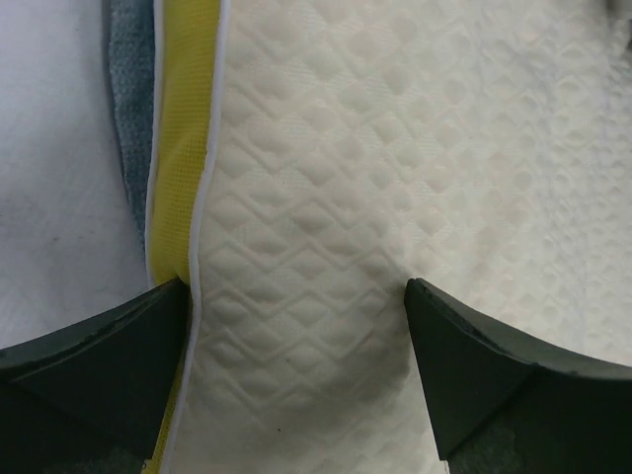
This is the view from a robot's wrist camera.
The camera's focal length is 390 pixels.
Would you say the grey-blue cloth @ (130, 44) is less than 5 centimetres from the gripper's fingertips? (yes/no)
No.
